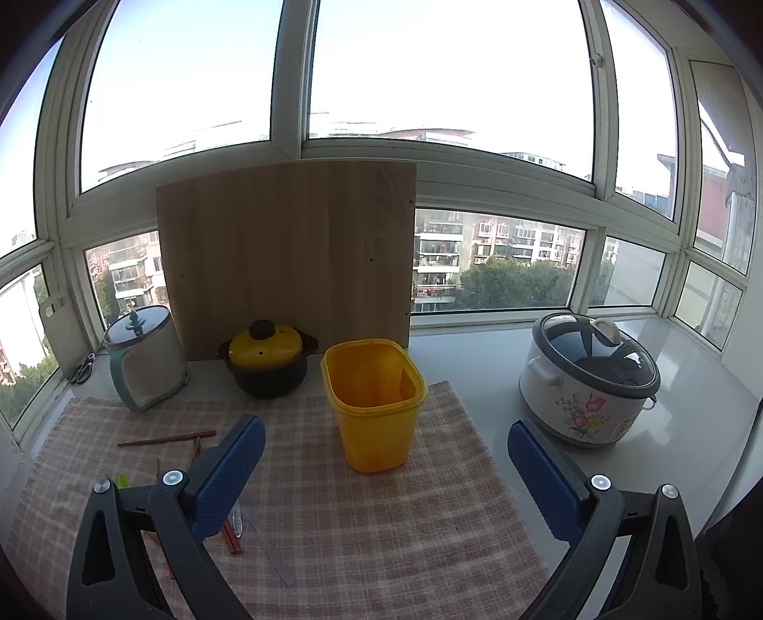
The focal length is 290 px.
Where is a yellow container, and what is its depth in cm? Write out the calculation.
Pixel: (375, 388)
Endpoints: (361, 340), (399, 465)
Size in pixels = √((399 − 361)² + (465 − 340)²) = 131 px
Physical size ≈ 18.8 cm
Distance = focal length × physical size / size in pixels = 290 × 18.8 / 131 = 41.6 cm
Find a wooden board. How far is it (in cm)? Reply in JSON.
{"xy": [308, 246], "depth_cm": 54.7}
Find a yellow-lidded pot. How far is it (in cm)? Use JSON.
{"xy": [268, 345], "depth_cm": 49.0}
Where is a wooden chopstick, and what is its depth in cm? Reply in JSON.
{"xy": [200, 433], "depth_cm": 40.4}
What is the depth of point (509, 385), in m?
0.565
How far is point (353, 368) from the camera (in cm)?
43.7
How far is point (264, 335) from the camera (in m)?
0.495
